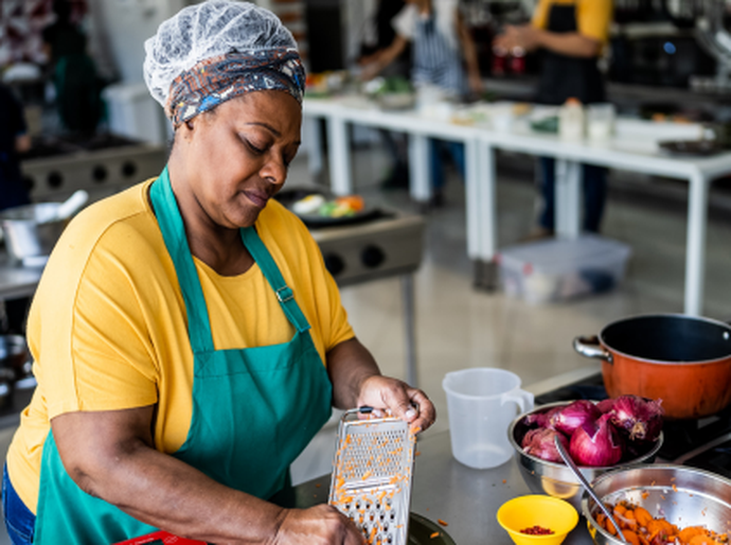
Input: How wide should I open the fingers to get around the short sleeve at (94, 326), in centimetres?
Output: Somewhere near 20.1 centimetres.
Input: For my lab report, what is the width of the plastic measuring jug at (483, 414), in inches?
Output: It measures about 5.4 inches.
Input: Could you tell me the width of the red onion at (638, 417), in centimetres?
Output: Just about 8.0 centimetres.
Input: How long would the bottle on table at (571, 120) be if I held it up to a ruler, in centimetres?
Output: Probably 15.7 centimetres.
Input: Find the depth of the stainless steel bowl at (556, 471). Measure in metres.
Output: That's 1.773 metres.
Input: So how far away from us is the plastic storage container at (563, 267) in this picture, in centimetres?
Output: About 474.7 centimetres.
